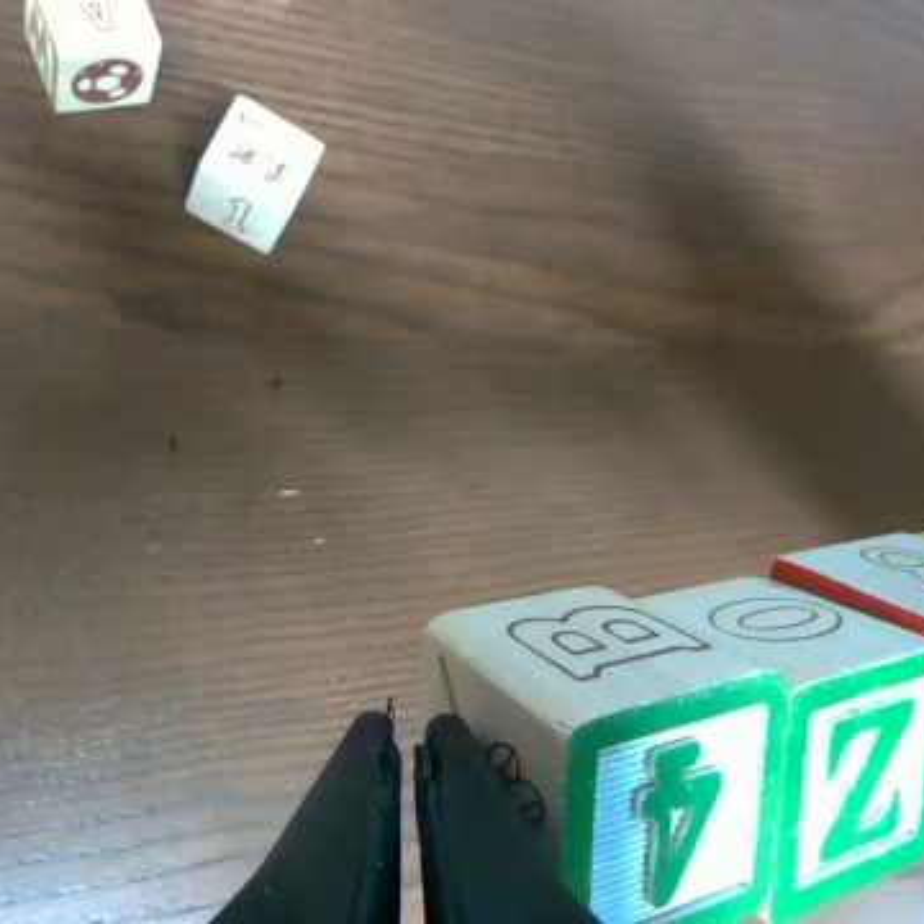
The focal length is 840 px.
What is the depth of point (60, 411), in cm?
23.8
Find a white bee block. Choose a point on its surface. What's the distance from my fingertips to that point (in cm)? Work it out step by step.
Where the fingertips would meet: at (405, 758), depth ≈ 9.5 cm
White bee block: at (263, 155), depth ≈ 24.9 cm
Forward = object depth - fingertip depth = 24.9 - 9.5 = 15.4 cm
Right of the fingertips ≈ -4.4 cm
Down from the fingertips ≈ -12.6 cm
Distance = sqrt(forward^2 + right^2 + down^2) = sqrt(15.4^2 + (-4.4)^2 + (-12.6)^2) = 20.4 cm
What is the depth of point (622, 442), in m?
0.321
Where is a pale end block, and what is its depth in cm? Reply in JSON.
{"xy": [627, 717], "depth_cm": 8.0}
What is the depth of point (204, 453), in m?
0.253
